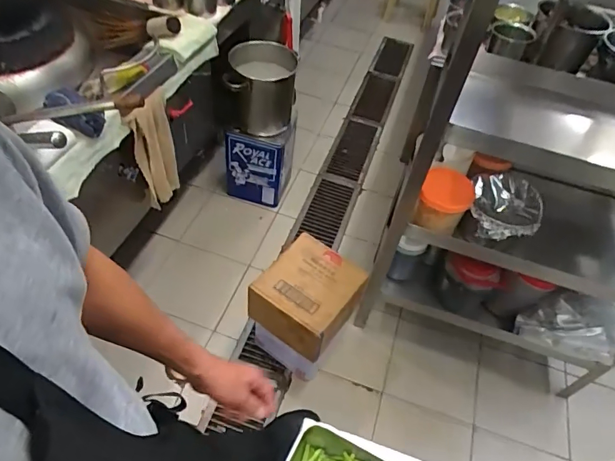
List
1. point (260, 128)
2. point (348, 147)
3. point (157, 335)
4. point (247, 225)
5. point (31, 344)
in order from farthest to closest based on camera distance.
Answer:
point (348, 147), point (247, 225), point (260, 128), point (157, 335), point (31, 344)

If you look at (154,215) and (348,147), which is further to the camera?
(348,147)

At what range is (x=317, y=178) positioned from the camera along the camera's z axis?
6.728ft

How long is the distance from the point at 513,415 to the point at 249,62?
1.56m

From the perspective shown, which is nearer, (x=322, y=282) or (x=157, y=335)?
(x=157, y=335)

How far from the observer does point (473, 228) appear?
3.938 ft

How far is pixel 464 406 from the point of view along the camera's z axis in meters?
1.46

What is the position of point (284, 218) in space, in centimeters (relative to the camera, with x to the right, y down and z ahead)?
(-9.8, -5.2, 195.3)

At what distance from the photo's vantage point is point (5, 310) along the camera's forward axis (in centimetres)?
24.4

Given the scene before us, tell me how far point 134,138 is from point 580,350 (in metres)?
1.37

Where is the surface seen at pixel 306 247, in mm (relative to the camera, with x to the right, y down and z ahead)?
(-3, 50, 1381)

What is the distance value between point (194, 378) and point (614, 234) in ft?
4.26

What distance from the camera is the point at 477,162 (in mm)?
1239

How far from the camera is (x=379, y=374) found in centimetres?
154.3

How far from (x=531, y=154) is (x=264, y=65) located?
103.8 cm

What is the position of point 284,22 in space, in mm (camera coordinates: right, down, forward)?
(-84, -770, 1675)

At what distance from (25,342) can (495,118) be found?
1.20 metres

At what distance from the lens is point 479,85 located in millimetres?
1130

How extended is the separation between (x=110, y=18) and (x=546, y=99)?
1.23 meters

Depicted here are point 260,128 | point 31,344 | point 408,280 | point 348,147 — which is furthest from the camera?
point 348,147

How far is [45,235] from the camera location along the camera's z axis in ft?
0.96

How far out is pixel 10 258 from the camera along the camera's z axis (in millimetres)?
260

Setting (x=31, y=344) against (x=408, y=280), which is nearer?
(x=31, y=344)
